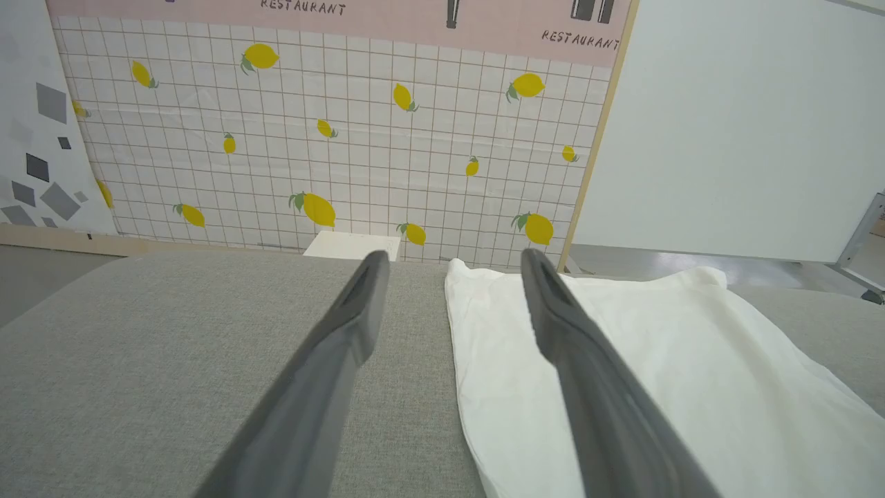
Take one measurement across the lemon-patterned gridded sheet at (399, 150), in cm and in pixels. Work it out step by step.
Actual size ≈ 125.8 cm
Edge pixels: (80, 122), (585, 167)
Size in pixels = sqrt((585 - 80)^2 + (167 - 122)^2) = 507 px
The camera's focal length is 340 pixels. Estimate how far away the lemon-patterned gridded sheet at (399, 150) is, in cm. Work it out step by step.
Depth = focal length * actual size / size in pixels = 340 * 125.8 / 507 = 84.4 cm
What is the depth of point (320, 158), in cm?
84.6
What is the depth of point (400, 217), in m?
0.920
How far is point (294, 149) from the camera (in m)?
0.835
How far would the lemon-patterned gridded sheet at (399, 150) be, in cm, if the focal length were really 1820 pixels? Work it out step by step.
Depth = focal length * actual size / size in pixels = 1820 * 125.8 / 507 = 451.6 cm
